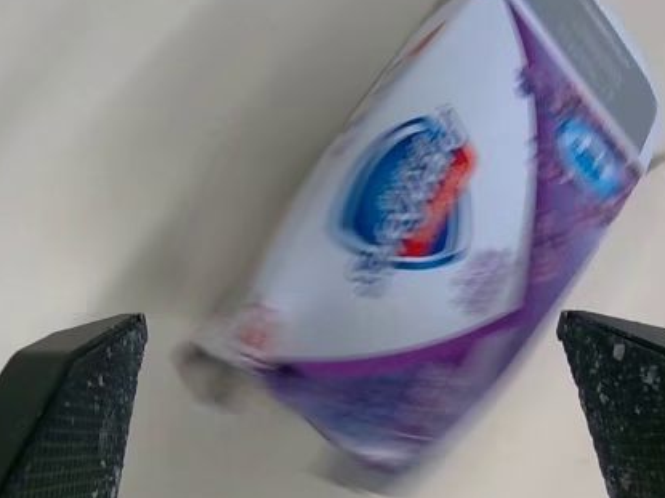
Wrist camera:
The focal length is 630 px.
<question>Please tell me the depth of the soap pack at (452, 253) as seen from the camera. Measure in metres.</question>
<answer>0.122</answer>
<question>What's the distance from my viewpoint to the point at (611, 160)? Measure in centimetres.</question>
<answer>14.7</answer>
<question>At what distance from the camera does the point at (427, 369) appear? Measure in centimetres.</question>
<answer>12.6</answer>
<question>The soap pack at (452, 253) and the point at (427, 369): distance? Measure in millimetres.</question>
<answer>24</answer>
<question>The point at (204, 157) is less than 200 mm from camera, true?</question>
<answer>yep</answer>
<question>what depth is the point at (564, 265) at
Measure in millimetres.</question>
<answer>136</answer>
